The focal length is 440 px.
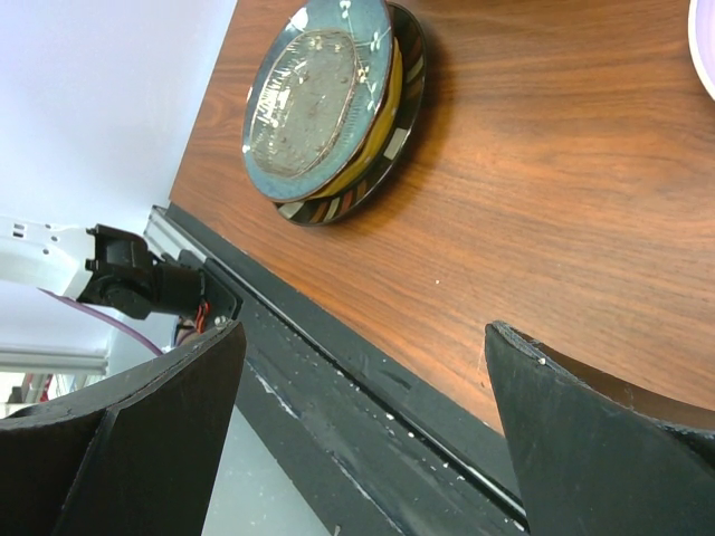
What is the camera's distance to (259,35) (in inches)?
25.02

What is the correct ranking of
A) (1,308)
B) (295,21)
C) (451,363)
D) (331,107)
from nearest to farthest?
(451,363) → (331,107) → (295,21) → (1,308)

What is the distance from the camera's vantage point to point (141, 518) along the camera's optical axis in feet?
0.27

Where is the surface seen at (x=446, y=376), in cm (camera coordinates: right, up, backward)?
(5.7, -7.3, -31.4)

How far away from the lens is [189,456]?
0.10 meters

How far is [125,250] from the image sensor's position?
0.49m

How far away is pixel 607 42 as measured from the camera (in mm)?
277

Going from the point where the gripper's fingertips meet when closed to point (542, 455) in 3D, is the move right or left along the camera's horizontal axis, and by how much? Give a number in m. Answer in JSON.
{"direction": "right", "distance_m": 0.042}

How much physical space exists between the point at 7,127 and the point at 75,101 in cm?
9.7

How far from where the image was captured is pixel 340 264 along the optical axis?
41.6 centimetres

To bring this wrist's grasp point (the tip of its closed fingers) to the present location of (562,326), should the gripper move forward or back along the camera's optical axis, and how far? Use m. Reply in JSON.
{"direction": "forward", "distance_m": 0.115}

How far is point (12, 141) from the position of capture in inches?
24.74

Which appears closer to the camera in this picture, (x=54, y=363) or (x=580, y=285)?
(x=580, y=285)

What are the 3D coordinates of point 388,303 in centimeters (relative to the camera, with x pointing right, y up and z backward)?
(1.8, -2.3, -36.5)

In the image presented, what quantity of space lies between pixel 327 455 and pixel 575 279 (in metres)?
0.24

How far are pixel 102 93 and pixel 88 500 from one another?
0.77 m

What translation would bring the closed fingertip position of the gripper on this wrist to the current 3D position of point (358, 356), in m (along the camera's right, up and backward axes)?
(-0.006, -0.052, -0.229)

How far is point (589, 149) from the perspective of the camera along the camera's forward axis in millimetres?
273

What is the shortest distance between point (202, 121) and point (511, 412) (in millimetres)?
738

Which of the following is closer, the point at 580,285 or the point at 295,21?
the point at 580,285

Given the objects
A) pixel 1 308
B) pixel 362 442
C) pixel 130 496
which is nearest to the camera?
pixel 130 496

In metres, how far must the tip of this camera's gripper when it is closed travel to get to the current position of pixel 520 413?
0.06

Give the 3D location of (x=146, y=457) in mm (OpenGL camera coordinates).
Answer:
(-43, -35, -84)

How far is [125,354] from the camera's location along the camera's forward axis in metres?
0.75

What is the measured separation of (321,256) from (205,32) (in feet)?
1.74

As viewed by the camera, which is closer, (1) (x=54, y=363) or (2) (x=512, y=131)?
(2) (x=512, y=131)

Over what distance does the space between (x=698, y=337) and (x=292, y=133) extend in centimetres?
36.7
